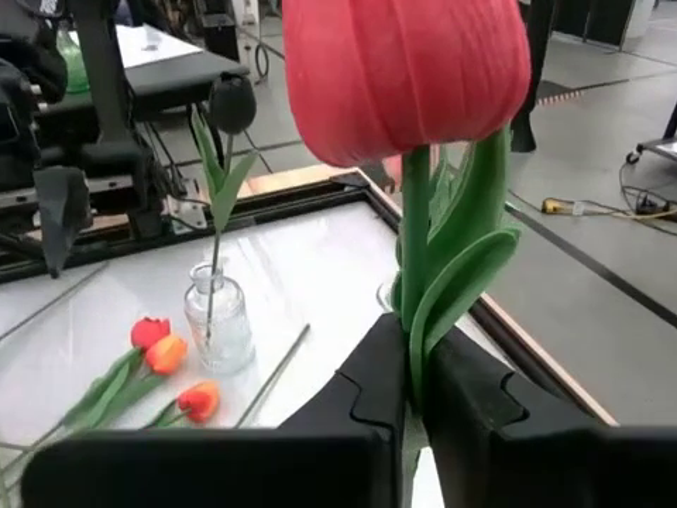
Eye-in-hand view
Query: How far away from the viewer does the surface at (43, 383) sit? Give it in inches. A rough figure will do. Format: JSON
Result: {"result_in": 21}
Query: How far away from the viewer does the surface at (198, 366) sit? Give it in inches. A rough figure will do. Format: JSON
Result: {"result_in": 21}
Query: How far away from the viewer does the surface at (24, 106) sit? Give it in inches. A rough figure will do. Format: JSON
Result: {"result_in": 13}
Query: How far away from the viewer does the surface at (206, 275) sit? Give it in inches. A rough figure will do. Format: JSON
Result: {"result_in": 19}
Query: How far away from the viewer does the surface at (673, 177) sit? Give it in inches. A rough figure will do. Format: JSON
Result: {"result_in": 104}
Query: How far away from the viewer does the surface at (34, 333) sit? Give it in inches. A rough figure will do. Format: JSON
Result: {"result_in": 24}
